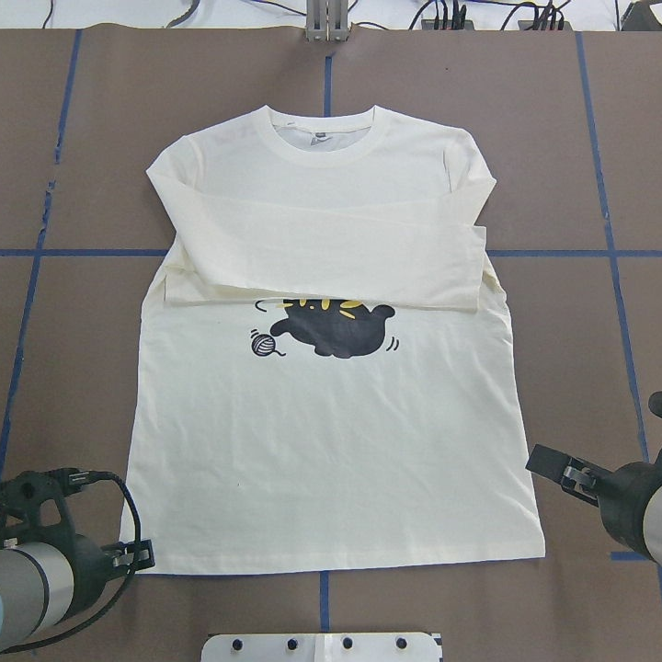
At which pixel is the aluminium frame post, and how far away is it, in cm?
(327, 20), 99.1 cm
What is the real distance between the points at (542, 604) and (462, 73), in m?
0.776
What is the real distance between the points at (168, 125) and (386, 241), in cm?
38.2
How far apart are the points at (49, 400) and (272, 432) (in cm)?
29.0
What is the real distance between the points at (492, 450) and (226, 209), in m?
0.492
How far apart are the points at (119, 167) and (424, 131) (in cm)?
45.4
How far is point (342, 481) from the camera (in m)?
0.786
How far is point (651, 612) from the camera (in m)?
0.737
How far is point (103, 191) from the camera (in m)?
0.931
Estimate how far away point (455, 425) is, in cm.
81.3
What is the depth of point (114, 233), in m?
0.903
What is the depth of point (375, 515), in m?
0.770
